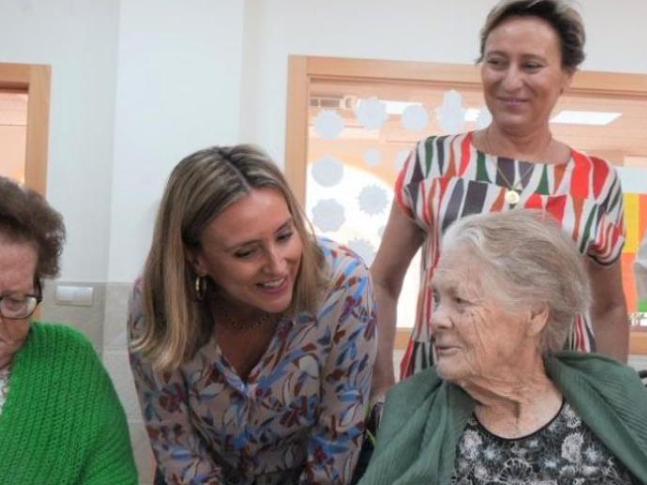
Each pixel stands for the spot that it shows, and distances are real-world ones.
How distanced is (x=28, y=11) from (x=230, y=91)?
98 cm

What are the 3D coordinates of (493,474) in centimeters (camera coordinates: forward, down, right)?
(158, 39, 28)

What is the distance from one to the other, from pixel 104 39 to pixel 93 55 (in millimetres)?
85

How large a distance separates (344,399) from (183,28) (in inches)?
111

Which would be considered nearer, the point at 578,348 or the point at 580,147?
the point at 578,348

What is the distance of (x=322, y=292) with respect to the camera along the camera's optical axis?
1.72 m

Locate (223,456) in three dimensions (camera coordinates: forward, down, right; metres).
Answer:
(1.84, 0.40, -0.18)

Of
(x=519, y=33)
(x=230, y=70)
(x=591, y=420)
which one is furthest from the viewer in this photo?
(x=230, y=70)

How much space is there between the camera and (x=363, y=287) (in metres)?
1.78

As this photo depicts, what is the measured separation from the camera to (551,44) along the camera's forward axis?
2001 millimetres

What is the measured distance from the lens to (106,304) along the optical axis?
165 inches

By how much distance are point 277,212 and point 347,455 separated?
470 millimetres

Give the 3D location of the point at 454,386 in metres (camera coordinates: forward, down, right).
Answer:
(1.68, 0.26, 0.23)

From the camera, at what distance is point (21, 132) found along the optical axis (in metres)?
9.55

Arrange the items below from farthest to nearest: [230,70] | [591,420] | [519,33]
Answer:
[230,70] > [519,33] > [591,420]

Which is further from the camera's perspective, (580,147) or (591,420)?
(580,147)

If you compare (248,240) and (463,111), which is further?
(463,111)

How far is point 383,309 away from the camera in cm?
213

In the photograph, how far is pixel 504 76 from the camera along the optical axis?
6.54 ft

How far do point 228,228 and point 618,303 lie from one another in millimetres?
930

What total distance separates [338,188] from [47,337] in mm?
2686

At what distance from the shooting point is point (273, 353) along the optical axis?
171 centimetres

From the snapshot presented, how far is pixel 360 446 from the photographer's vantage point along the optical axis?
5.85 feet
